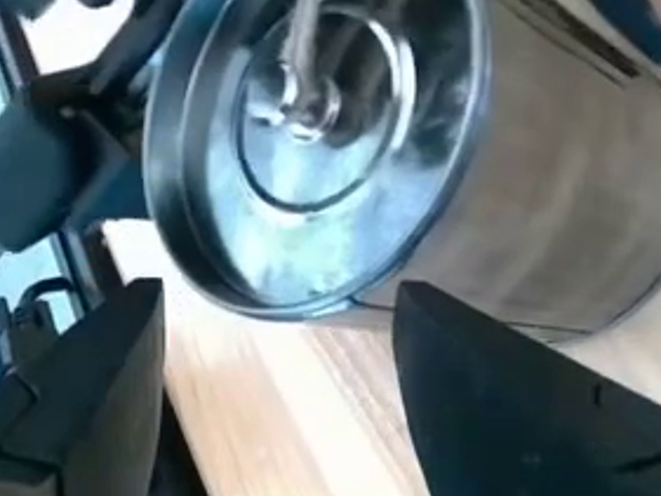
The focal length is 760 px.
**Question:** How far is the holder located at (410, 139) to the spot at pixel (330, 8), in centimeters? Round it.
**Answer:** 3 cm

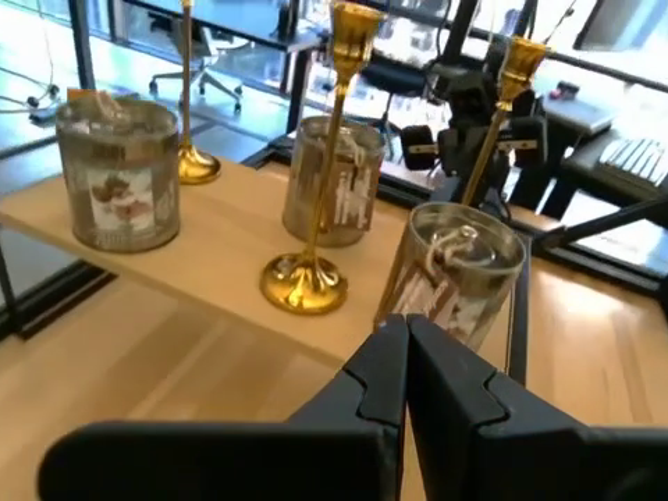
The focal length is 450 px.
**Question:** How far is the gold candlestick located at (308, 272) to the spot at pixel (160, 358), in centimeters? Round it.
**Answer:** 21 cm

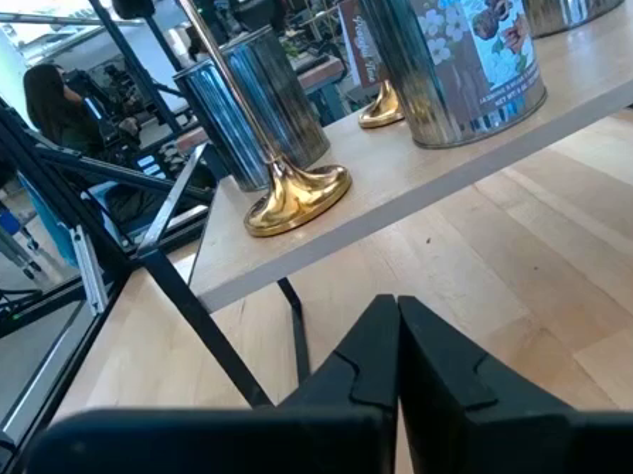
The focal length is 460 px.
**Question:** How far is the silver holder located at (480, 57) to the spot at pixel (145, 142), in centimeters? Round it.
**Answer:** 217 cm

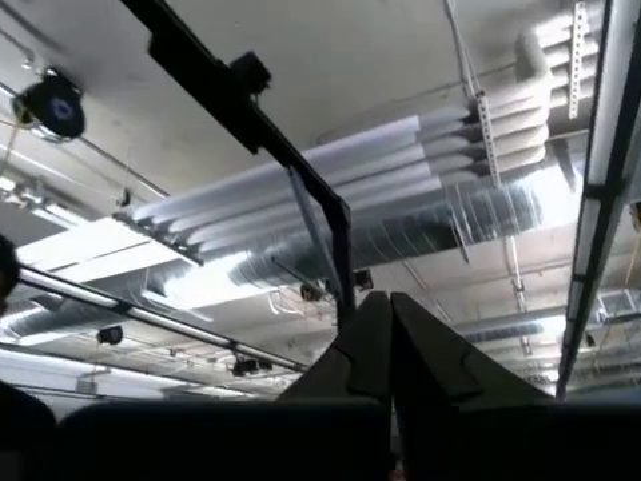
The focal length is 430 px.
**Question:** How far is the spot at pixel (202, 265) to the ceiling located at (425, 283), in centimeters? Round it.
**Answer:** 181 cm

